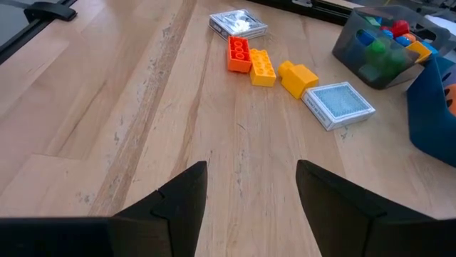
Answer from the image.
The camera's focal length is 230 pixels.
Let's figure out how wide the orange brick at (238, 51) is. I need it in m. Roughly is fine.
0.03
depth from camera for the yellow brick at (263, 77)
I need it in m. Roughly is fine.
0.33
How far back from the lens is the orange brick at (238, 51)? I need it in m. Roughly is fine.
0.35
